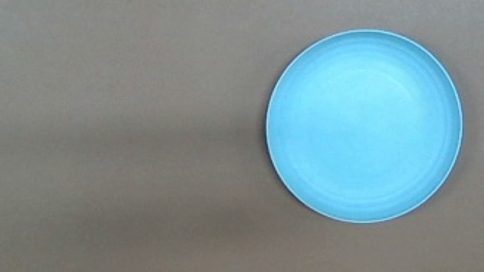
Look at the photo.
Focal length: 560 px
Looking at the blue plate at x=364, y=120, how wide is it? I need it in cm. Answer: That'd be about 19.9 cm.
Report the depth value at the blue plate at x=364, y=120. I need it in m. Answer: About 0.584 m from the camera.
